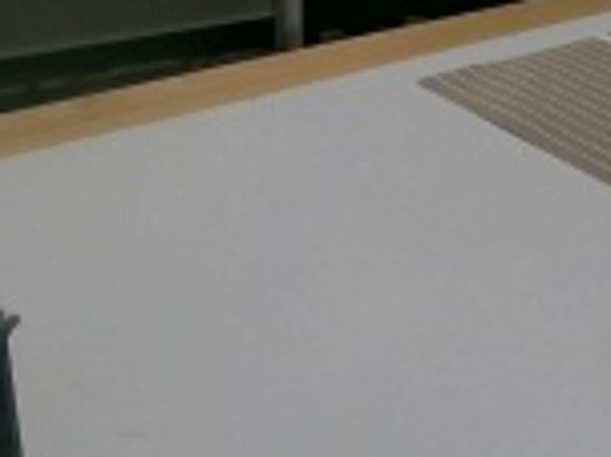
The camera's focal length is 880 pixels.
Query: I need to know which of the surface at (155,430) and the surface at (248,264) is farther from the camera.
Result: Ranking the surface at (155,430) and the surface at (248,264) by depth, the farther comes out as the surface at (248,264).
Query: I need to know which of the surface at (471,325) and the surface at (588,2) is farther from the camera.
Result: Ranking the surface at (471,325) and the surface at (588,2) by depth, the farther comes out as the surface at (588,2).
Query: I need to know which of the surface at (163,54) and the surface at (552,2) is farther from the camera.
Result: Ranking the surface at (163,54) and the surface at (552,2) by depth, the farther comes out as the surface at (163,54).
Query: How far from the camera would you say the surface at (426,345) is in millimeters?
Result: The estimated depth of the surface at (426,345) from the camera is 314 millimeters.
